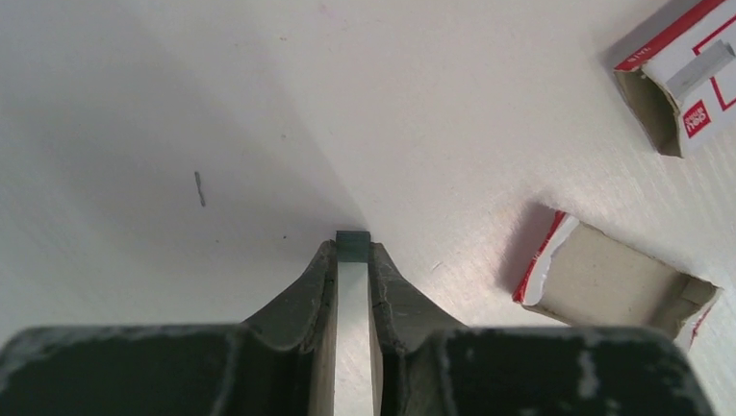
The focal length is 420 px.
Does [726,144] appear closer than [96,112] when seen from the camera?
No

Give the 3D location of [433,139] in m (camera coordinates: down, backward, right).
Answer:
(-0.025, -0.150, 0.023)

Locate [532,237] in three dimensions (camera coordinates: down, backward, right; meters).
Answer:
(0.011, -0.160, 0.063)

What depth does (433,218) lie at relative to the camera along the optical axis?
15.5cm

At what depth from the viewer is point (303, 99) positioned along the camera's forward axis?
143mm

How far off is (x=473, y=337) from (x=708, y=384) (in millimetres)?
212

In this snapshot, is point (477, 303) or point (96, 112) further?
point (477, 303)

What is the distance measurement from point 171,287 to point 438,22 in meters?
0.13

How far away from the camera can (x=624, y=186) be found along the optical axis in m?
0.16

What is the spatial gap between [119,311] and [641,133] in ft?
0.67

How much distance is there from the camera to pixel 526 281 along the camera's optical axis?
15.3cm

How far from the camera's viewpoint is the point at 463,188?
15.4cm

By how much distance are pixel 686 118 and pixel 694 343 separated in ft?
0.32

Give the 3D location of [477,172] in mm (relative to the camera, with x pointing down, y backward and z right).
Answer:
(-13, -154, 40)

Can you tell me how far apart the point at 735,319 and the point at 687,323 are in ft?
0.11

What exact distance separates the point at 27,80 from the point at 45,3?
2.5cm

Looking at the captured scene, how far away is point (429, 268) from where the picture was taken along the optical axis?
0.16 metres

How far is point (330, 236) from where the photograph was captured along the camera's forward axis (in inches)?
5.99

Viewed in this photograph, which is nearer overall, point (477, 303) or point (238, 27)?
point (238, 27)

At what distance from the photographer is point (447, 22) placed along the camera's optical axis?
144 mm

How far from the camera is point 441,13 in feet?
0.47
